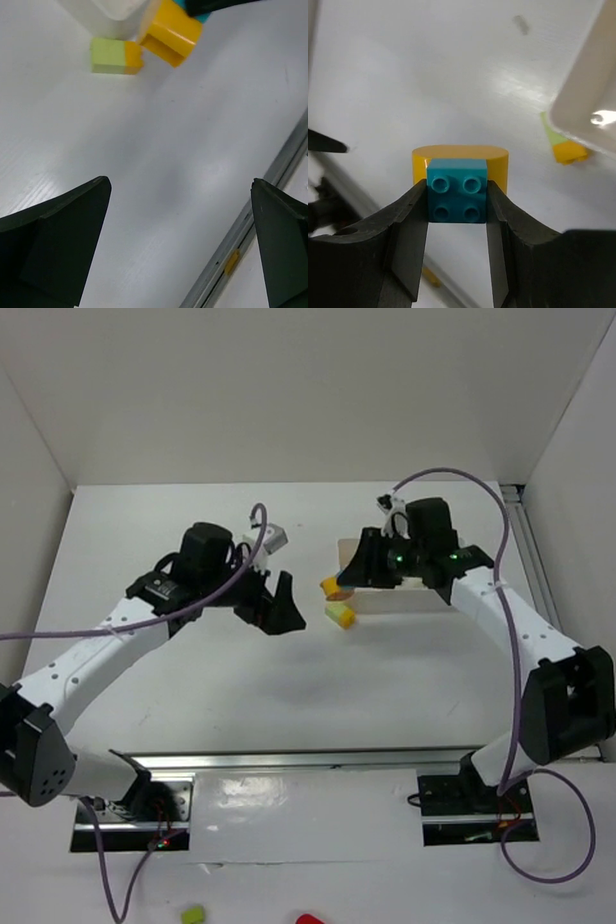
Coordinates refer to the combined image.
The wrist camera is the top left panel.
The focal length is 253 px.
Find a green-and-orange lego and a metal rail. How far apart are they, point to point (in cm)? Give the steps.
Green-and-orange lego: at (115, 55), depth ~ 30.3 cm
Metal rail: at (301, 147), depth ~ 46.0 cm
Offset in the image plane ~ 31.6 cm
Depth offset = 46.0 - 30.3 = 15.7 cm
Distance = sqrt(offset in the image plane**2 + depth offset**2) = sqrt(31.6**2 + 15.7**2) = 35.3 cm
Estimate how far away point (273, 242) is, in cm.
10.7
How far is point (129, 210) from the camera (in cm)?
33.1
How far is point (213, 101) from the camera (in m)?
0.389
